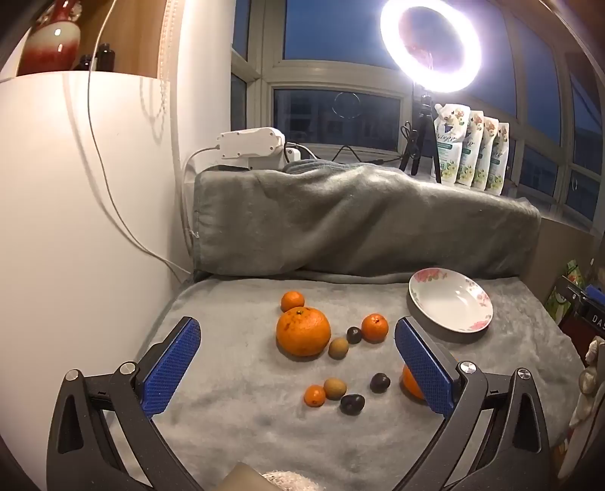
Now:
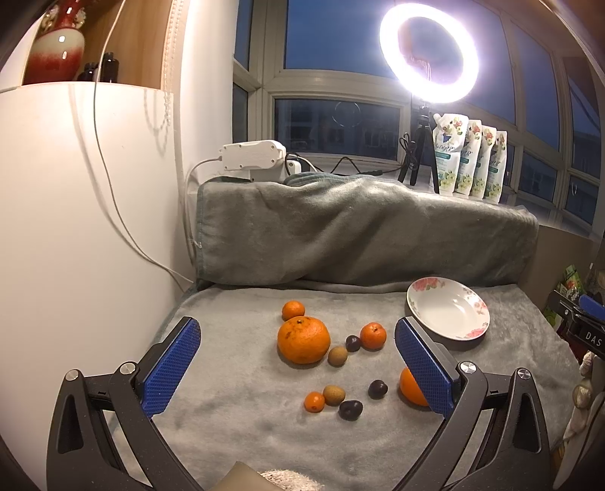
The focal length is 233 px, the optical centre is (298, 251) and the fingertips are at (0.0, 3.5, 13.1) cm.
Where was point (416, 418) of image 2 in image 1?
[419, 413]
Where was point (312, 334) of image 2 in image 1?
[312, 325]
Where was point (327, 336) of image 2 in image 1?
[327, 327]
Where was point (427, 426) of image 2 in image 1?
[430, 421]
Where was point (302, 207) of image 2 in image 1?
[301, 195]
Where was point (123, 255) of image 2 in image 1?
[118, 247]
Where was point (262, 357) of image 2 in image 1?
[260, 348]
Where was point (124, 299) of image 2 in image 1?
[120, 290]
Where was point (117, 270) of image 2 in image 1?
[113, 263]
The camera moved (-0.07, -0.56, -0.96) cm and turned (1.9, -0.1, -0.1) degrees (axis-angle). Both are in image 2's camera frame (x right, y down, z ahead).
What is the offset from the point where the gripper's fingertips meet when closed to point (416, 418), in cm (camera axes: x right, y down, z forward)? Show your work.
Match in image 1: (419, 413)
Lens distortion: too large to triangulate
Estimated depth ≈ 20.0 cm
Right of the camera ≈ 14.4 cm
Down from the camera ≈ 20.4 cm
From the fingertips = (right, down, depth) − fingertips = (14.4, 20.4, 20.0) − (0.0, 3.5, 13.1) = (14.4, 16.9, 6.9) cm
Between the fingers? no
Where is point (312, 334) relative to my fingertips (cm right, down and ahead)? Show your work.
Match in image 1: (312, 325)
Lens distortion: small
With the camera's turn undone = (312, 325) rotated by (-1.9, 0.1, 0.1) degrees = (312, 334)
Disparity in x = 312 − 312 = 0 px, too small to triangulate
Estimated depth ≈ 28.7 cm
Right of the camera ≈ 1.8 cm
Down from the camera ≈ 10.7 cm
From the fingertips = (right, down, depth) − fingertips = (1.8, 10.7, 28.7) − (0.0, 3.5, 13.1) = (1.8, 7.2, 15.6) cm
Between the fingers? no
